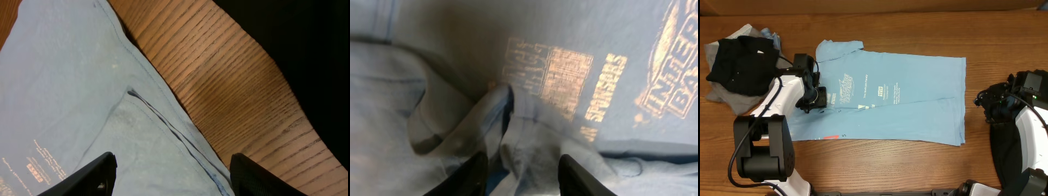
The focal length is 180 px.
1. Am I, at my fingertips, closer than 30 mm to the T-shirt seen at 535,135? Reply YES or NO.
YES
